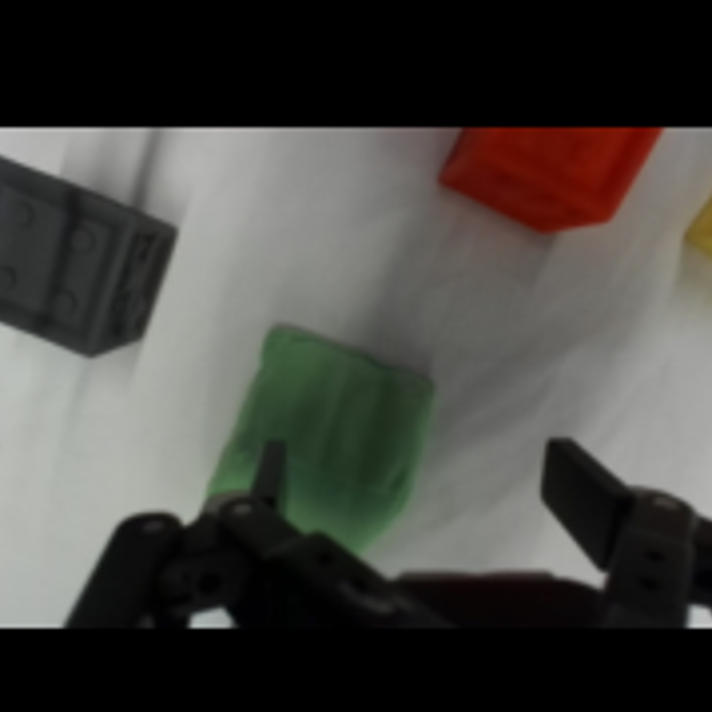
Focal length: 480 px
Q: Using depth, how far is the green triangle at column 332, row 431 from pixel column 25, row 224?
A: The distance of the green triangle at column 332, row 431 from pixel column 25, row 224 is about 13.5 centimetres.
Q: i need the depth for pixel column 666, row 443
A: From where the picture was taken, pixel column 666, row 443 is about 24.7 centimetres away.
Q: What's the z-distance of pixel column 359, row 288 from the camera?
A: From the lens, pixel column 359, row 288 is about 22.5 centimetres away.
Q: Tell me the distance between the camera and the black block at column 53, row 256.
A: The camera sees the black block at column 53, row 256 at a depth of 16.9 centimetres.
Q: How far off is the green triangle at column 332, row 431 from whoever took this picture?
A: The z-distance from the camera to the green triangle at column 332, row 431 is 19.5 centimetres.
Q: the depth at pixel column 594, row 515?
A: Pixel column 594, row 515 is at a depth of 12.4 centimetres.
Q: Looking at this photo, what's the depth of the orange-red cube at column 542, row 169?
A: From the viewpoint of this photo, the orange-red cube at column 542, row 169 is 17.4 centimetres away.
